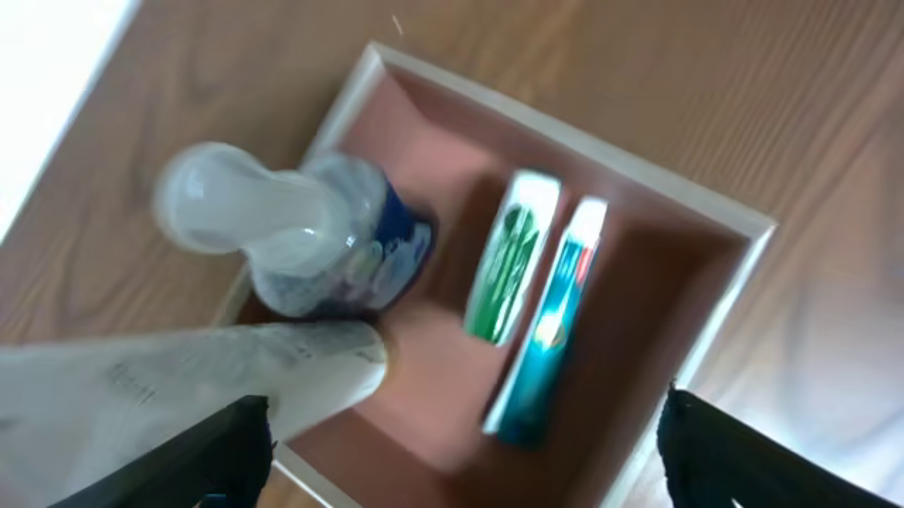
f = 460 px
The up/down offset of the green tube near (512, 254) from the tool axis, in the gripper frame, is 2.8 cm down.
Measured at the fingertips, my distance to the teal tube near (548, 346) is 17.2 cm.
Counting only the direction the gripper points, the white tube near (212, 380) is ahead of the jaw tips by 5.0 cm.
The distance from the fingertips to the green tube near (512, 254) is 13.9 cm.
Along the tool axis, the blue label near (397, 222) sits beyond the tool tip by 13.9 cm.
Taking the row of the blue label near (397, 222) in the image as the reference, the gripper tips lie below it.
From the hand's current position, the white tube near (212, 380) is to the left.
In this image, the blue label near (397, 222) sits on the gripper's left.
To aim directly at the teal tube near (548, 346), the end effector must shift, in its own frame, down.
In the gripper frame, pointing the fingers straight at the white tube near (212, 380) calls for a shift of 8.2 cm left and 3.5 cm down.
